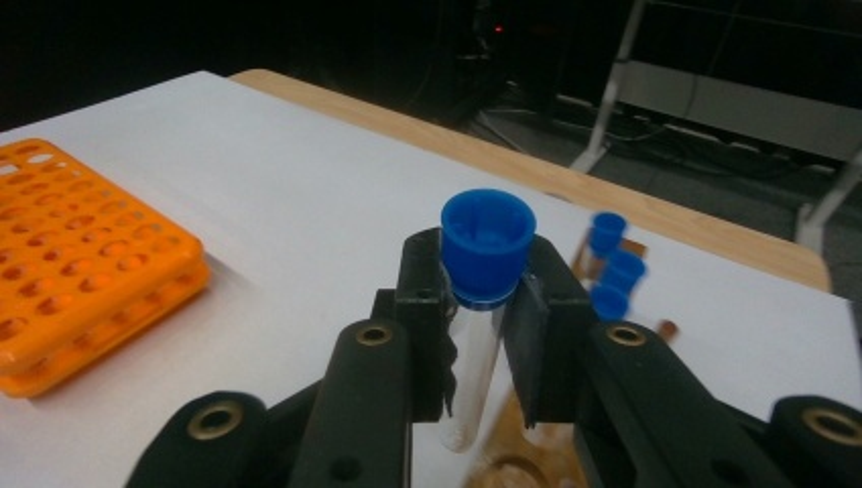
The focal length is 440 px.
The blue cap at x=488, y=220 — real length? Based on the photo, the length of the blue cap at x=488, y=220 is estimated at 0.02 m.
